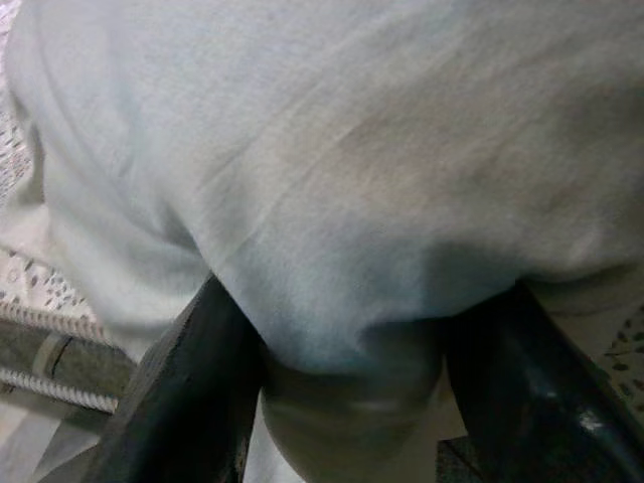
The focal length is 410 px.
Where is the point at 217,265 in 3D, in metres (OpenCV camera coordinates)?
(-0.016, 0.004, 0.064)

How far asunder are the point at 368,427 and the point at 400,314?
0.038 metres

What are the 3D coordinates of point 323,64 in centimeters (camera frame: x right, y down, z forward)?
(0.0, -2.4, 5.7)

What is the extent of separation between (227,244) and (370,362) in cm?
3.0

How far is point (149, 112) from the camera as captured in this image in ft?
0.225

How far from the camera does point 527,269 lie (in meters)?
0.061

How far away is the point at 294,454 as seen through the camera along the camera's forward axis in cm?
9.4

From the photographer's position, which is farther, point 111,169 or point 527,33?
point 111,169

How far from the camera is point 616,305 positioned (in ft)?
0.238

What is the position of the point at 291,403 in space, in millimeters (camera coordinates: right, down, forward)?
(-6, 32, 81)

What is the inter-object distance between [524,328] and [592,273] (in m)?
0.014

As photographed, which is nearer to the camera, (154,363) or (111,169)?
(154,363)

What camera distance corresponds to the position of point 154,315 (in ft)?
0.373

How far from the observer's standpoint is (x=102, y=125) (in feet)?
0.281

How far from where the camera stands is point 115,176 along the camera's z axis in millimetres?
89

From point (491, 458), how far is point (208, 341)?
0.052 m

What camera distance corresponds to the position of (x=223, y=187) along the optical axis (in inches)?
2.43

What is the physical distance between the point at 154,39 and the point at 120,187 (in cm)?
3.6

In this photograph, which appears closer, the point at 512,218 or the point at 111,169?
the point at 512,218

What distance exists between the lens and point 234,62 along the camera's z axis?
0.061 meters
